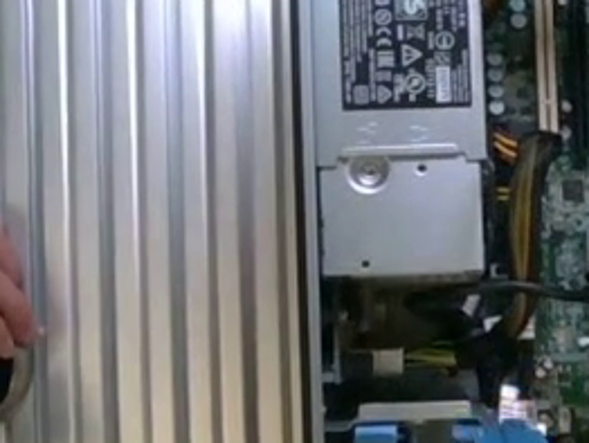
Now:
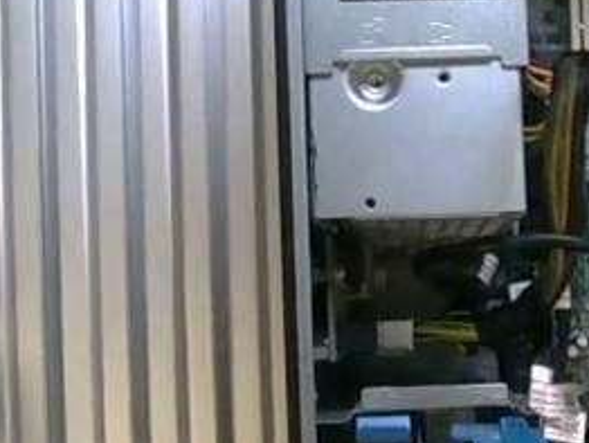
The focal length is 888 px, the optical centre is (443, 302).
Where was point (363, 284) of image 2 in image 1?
[363, 320]
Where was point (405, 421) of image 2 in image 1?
[393, 429]
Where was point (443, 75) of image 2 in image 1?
[421, 166]
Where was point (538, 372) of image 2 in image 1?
[506, 390]
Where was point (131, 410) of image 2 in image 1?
[174, 419]
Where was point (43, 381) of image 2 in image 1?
[102, 395]
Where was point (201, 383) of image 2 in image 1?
[232, 397]
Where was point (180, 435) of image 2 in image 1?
[215, 440]
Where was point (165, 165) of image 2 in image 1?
[203, 215]
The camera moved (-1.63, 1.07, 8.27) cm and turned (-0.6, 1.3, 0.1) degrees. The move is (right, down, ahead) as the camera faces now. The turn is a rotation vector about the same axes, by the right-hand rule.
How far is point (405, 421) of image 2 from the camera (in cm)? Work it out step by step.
Same point in image 1: (393, 429)
Lens distortion: small
Without the rotation = (393, 429) rotated by (0.6, -1.3, -0.1) degrees = (373, 420)
Shift in x = 373 - 405 = -32 px
Pixels from centre = 373 - 443 = -70 px
Depth = (focal length * move right - pixels from centre * move ahead) / shift = (888 * (-1.63) - (-70) * 8.27) / (-32) = (-1447.44 - (-578.9)) / (-32) = -868.54 / (-32) = 27.1 cm
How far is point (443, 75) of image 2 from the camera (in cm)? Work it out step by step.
Same point in image 1: (421, 166)
Lens distortion: small
Without the rotation = (421, 166) rotated by (0.6, -1.3, -0.1) degrees = (401, 156)
Shift in y = 156 - 75 = 81 px
Pixels from centre = 156 - 302 = -146 px
Depth = (focal length * move down - pixels from centre * move ahead) / shift = (888 * 1.07 - (-146) * 8.27) / 81 = (950.16 - (-1207.42)) / 81 = 2157.58 / 81 = 26.6 cm
